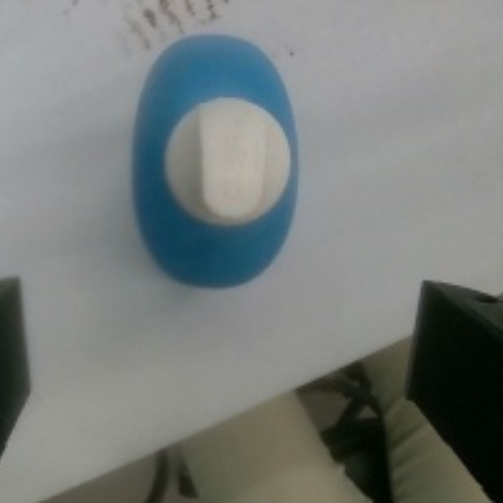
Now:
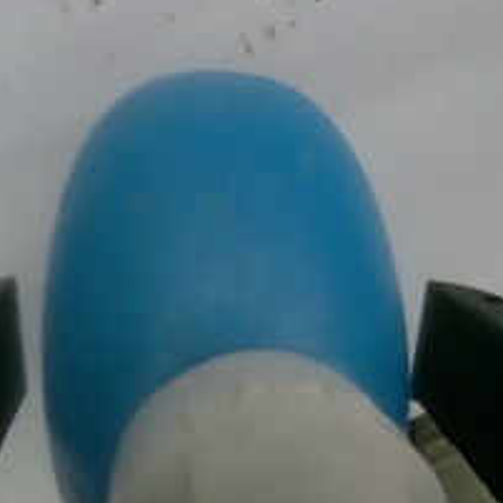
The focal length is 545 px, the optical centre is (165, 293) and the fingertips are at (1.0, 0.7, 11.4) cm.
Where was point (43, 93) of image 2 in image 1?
[107, 103]
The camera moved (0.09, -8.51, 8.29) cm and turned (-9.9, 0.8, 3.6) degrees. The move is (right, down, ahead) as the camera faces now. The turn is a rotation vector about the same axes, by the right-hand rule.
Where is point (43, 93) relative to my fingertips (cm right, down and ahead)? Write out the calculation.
In image 1: (107, 103)
Lens distortion: small
With the camera's turn undone = (107, 103) rotated by (9.9, -0.8, -3.6) degrees = (78, -6)
Shift in y = -6 - 93 = -99 px
Pixels from centre = -6 - 293 = -299 px
Depth = (focal length * move down - pixels from centre * move ahead) / shift = (545 * (-8.51) - (-299) * 8.29) / (-99) = (-4637.95 - (-2478.71)) / (-99) = -2159.24 / (-99) = 21.8 cm
Right of the camera = (x - centre x) * depth / focal length = (43 - 165) * 21.8 / 545 = -4.9 cm
Down from the camera = (y - centre y) * depth / focal length = (93 - 293) * 21.8 / 545 = -8.0 cm
Offset = (right, down, depth) - fingertips = (-4.9, -8.0, 21.8) - (1.0, 0.7, 11.4) = (-5.9, -8.7, 10.4) cm
Between the fingers? no
